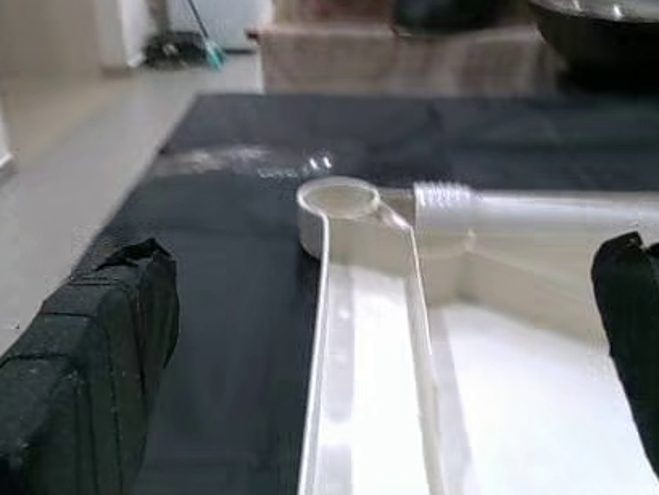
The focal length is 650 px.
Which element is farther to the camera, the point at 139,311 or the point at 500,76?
the point at 500,76

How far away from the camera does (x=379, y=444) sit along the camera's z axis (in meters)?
0.245

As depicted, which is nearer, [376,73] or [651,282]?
[651,282]

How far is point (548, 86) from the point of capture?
3.483ft

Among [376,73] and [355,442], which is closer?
[355,442]

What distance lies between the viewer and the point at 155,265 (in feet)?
0.332

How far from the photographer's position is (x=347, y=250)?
36.0 centimetres

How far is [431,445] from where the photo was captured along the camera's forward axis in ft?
0.808

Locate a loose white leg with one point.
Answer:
[617,213]

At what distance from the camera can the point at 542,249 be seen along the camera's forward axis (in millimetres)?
358

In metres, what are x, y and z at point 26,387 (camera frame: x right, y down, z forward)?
(-0.031, 0.014, 0.068)

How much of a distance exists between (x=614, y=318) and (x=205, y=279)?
31.6 centimetres

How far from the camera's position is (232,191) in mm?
496

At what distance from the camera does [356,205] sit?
0.398 meters

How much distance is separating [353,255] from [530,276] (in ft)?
0.313

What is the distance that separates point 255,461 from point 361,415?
0.052 m

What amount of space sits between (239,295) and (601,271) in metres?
0.291

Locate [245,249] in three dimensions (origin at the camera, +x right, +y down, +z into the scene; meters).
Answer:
(-0.053, 0.001, 0.423)
